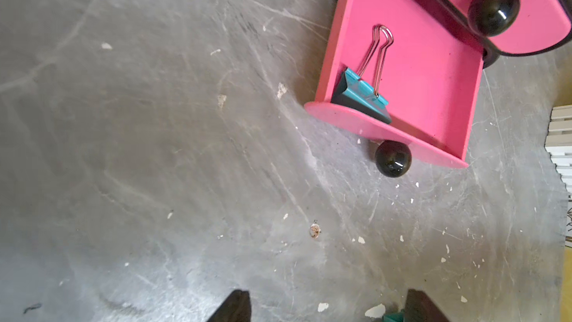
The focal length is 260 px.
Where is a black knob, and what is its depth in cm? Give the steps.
Position in the image: (392, 152)
Edges: (375, 158), (411, 158)
Size in the image = 411 - 375 = 36 px
Real size ≈ 3.0 cm
Distance = focal length * real size / size in the image = 260 * 3.0 / 36 = 21.7 cm
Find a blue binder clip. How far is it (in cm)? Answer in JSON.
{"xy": [354, 94], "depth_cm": 19.5}
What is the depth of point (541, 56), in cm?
48.6
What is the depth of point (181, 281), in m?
0.154
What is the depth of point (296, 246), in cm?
19.7
